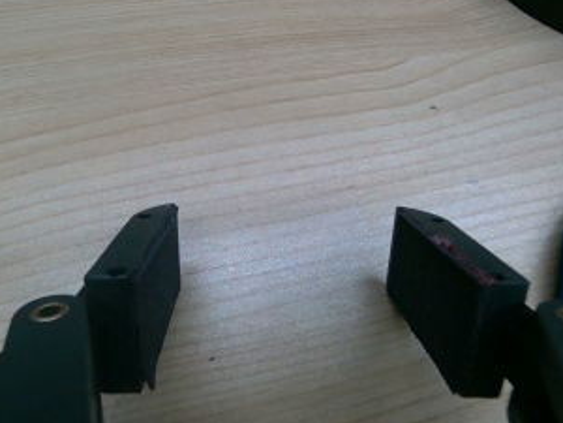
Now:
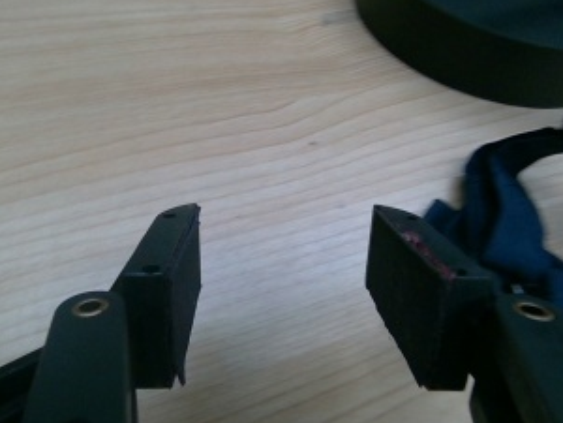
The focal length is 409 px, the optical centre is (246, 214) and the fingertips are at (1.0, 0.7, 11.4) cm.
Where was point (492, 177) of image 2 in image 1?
out of view
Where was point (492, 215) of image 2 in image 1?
out of view
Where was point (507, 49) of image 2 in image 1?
out of view
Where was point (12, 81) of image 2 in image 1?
[91, 29]
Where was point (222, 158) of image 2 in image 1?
[328, 120]
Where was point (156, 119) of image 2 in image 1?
[250, 74]
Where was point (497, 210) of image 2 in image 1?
out of view
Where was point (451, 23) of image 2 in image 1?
out of view
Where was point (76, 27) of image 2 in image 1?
out of view
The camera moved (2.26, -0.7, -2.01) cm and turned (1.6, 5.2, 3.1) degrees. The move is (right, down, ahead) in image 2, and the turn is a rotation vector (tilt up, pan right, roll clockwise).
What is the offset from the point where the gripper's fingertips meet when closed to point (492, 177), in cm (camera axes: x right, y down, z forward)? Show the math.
In image 1: out of view, so can't triangulate
Depth ≈ 14.8 cm
Right of the camera = (x − centre x) × depth ÷ focal length = (492 − 246) × 14.8 ÷ 409 = 8.9 cm
Down from the camera = (y − centre y) × depth ÷ focal length = (177 − 214) × 14.8 ÷ 409 = -1.3 cm
Offset = (right, down, depth) − fingertips = (8.9, -1.3, 14.8) − (1.0, 0.7, 11.4) = (7.9, -2.0, 3.4) cm
Would closing now pinch that exact spot? no
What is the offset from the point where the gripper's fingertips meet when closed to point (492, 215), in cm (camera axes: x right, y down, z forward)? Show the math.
In image 1: out of view, so can't triangulate
Depth ≈ 13.6 cm
Right of the camera = (x − centre x) × depth ÷ focal length = (492 − 246) × 13.6 ÷ 409 = 8.2 cm
Down from the camera = (y − centre y) × depth ÷ focal length = (215 − 214) × 13.6 ÷ 409 = 0.0 cm
Offset = (right, down, depth) − fingertips = (8.2, 0.0, 13.6) − (1.0, 0.7, 11.4) = (7.2, -0.7, 2.2) cm
Would closing now pinch that exact spot? no
